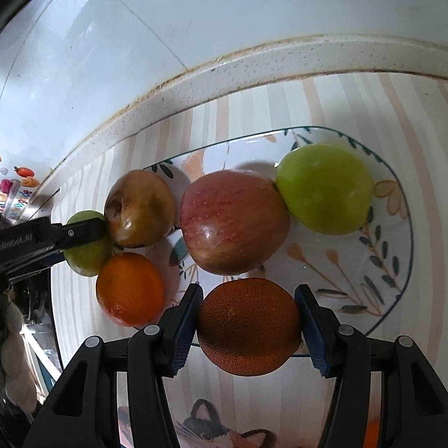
If a laser dot intended for the red apple at <234, 221> fell on the brownish apple at <139, 207>, would the dot be off to the right or left of where it should be? -> left
If the robot was trying to centre the brownish apple at <139, 207>, did its aim overshoot to the right? -> yes
If a wiper moved rightward across the whole photo, which would it pass later, the red apple at <234, 221> or the bright orange at <129, 288>? -> the red apple
In 'from the camera, the bright orange at <129, 288> is on the ___ of the dark orange at <248, 326>', which option is correct, right or left? -> left
Moving the dark orange at <248, 326> and the bright orange at <129, 288> only sideways so that one eclipses the other as seen from the camera, which gets eclipsed, the bright orange at <129, 288> or the dark orange at <248, 326>? -> the bright orange
